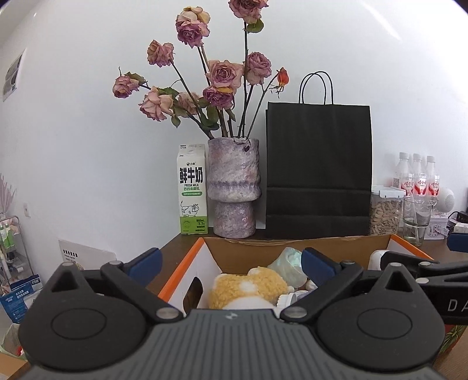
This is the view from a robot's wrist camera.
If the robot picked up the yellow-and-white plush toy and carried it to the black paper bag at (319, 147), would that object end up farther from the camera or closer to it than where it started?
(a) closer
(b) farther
(b)
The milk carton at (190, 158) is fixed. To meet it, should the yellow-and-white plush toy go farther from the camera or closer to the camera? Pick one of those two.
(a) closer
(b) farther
(b)
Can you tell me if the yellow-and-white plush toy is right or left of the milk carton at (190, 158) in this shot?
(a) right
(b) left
(a)
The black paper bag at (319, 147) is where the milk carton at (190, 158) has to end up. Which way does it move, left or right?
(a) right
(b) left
(a)
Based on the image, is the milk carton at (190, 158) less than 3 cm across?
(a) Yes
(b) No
(b)
